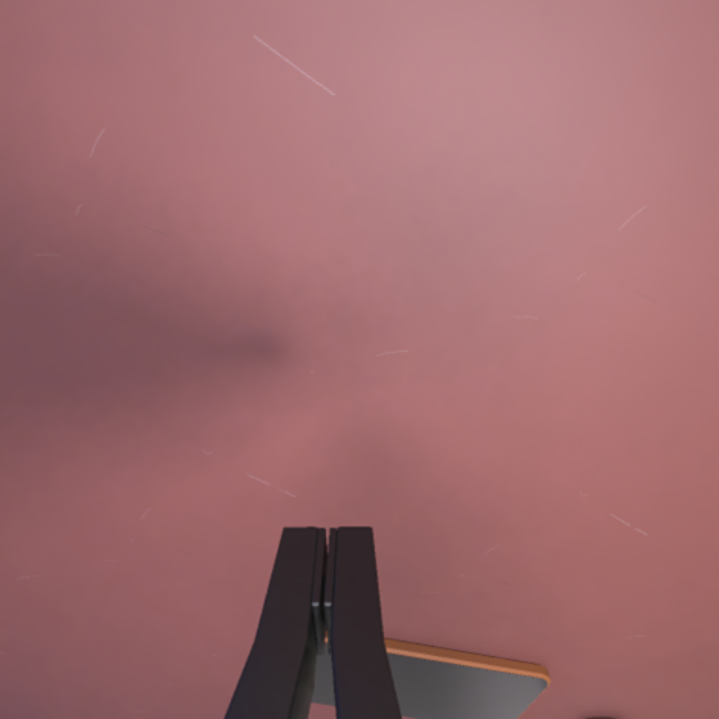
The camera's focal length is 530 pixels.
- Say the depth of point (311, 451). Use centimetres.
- 23.0 centimetres
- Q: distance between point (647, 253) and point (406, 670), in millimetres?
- 267 millimetres
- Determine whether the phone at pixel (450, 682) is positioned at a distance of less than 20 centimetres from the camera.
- no
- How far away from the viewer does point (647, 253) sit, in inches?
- 7.0 inches
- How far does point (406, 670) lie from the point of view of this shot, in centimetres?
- 31.4 centimetres
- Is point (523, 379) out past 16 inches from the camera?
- no
